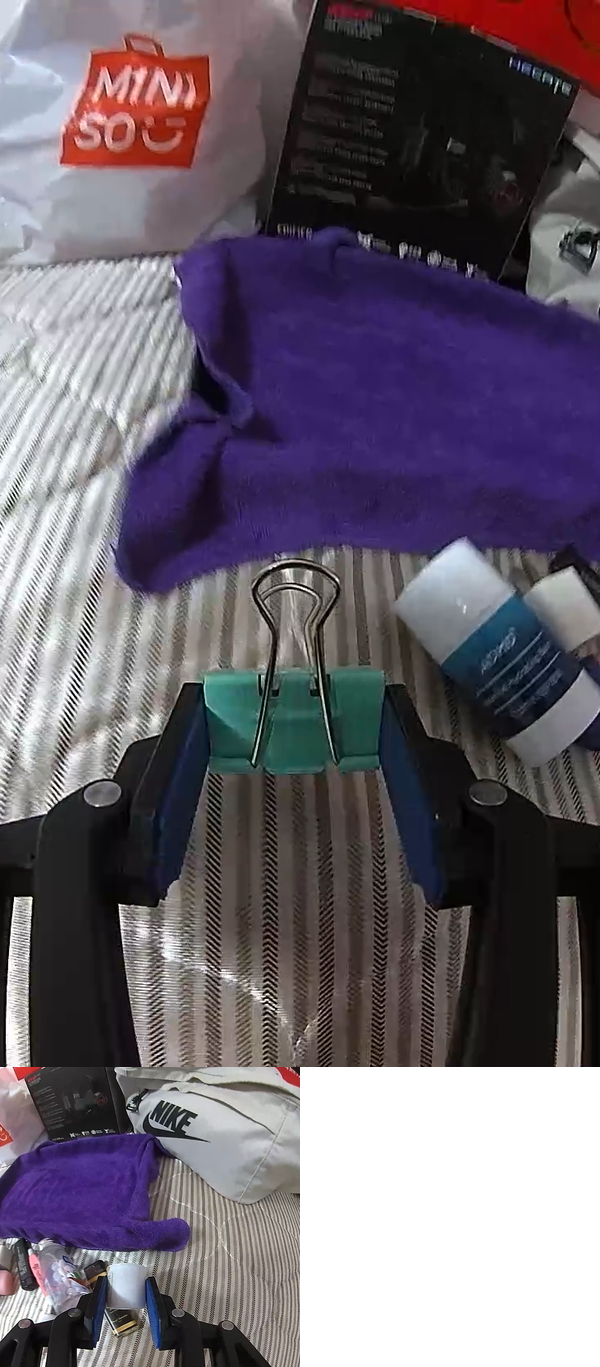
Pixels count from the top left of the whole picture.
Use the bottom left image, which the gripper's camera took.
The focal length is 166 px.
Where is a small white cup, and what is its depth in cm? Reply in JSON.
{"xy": [127, 1285], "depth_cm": 10.0}
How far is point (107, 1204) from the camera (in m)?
0.21
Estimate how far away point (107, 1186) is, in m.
0.23
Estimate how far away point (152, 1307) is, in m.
0.08
